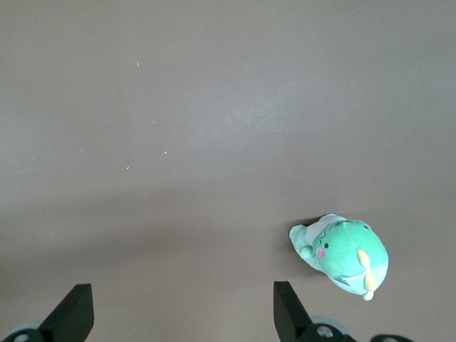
The plush toy: how long, in mm? -> My estimate is 144 mm.
Quick check: width of the plush toy, in mm? -> My estimate is 96 mm.
How far away does the plush toy sit from the point where this was shot, in mm? -> The plush toy sits about 451 mm away.
